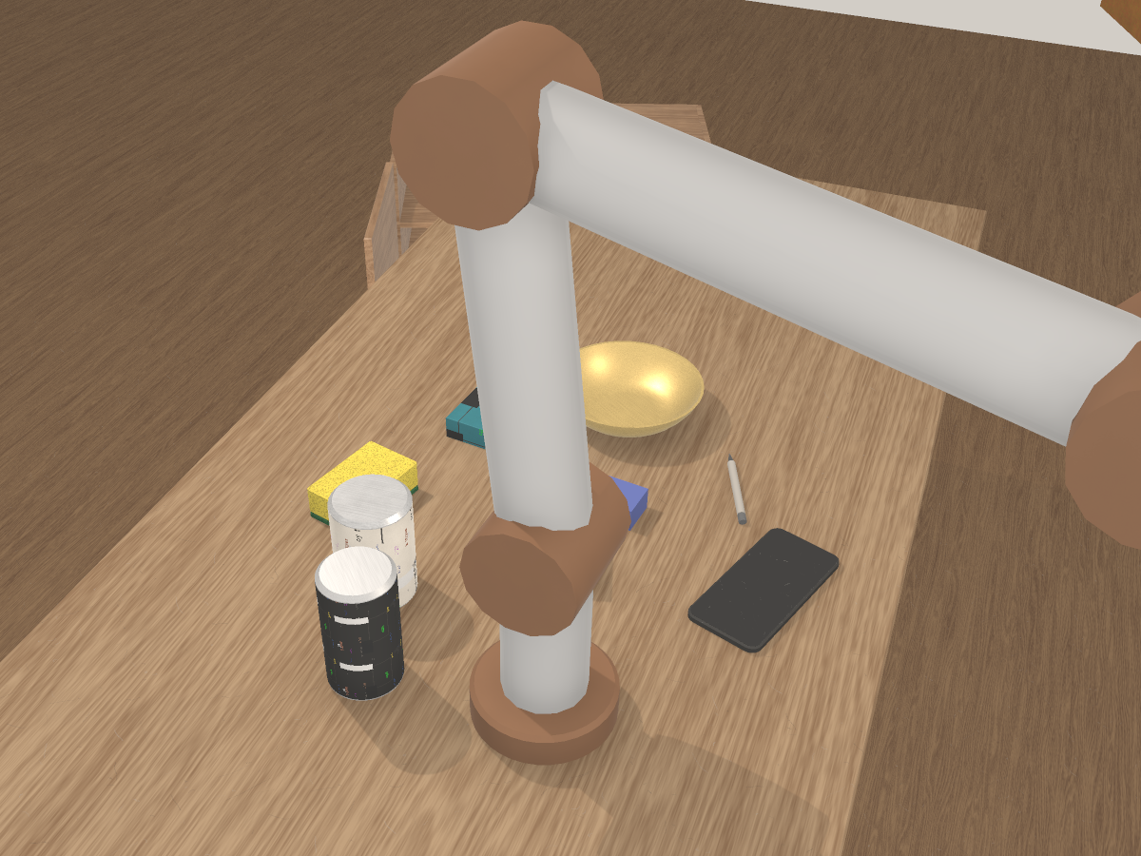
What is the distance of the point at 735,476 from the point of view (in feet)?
4.34

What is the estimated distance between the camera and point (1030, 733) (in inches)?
88.59

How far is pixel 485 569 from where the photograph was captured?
0.93 m

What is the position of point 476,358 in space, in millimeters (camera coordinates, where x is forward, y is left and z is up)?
(855, 63, 47)

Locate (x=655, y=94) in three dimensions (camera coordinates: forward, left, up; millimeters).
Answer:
(4553, -303, 1188)

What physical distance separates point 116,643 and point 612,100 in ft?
12.06

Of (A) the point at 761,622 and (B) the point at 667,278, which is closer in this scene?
(A) the point at 761,622

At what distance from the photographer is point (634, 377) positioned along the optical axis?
4.782 feet

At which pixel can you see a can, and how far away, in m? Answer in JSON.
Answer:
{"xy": [360, 622], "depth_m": 1.020}

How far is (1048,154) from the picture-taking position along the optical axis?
4225 mm

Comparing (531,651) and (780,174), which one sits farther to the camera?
(531,651)

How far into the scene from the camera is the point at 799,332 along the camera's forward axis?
1.57 meters

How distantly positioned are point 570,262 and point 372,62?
13.660 feet

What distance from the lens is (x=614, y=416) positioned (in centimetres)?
141.0

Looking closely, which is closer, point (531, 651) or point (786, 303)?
point (786, 303)

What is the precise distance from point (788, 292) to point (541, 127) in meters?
0.17

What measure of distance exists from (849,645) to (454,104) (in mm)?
647

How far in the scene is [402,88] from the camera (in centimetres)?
453.7

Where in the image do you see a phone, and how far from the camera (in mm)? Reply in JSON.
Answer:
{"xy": [763, 590], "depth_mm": 1188}
